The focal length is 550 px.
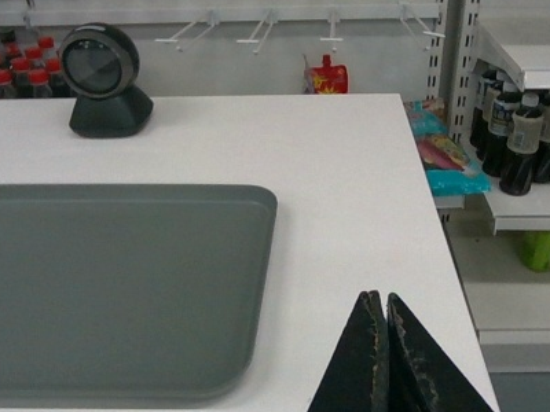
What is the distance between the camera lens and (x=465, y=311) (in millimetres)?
429

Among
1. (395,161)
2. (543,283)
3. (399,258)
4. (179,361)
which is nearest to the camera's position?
(179,361)

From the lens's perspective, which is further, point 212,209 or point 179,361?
point 212,209

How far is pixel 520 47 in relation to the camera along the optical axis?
0.975 m

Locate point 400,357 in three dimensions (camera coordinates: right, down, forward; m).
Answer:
(0.019, 0.023, 0.082)

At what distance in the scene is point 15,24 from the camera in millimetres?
1223

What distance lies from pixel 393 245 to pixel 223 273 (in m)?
0.157

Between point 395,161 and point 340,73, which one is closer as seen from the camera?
point 395,161

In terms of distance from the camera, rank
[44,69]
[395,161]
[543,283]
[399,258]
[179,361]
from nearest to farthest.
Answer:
[179,361] < [399,258] < [395,161] < [44,69] < [543,283]

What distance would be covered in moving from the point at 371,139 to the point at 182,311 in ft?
1.134

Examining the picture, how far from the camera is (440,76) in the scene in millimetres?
1254

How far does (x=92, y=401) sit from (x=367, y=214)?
294 millimetres

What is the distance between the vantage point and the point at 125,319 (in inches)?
17.45

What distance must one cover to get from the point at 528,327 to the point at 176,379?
0.983 m

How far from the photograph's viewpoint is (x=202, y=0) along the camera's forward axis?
117.0cm

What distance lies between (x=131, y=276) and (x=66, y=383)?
0.109 m

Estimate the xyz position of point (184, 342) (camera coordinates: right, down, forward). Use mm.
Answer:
(-66, 101, 419)

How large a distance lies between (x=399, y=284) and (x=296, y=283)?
0.285ft

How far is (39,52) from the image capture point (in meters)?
1.139

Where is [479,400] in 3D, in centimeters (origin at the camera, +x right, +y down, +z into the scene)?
(2.7, 2.6, 7.2)

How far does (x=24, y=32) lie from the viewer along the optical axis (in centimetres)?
123.5

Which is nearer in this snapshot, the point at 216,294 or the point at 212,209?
the point at 216,294

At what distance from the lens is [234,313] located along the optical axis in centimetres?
43.9
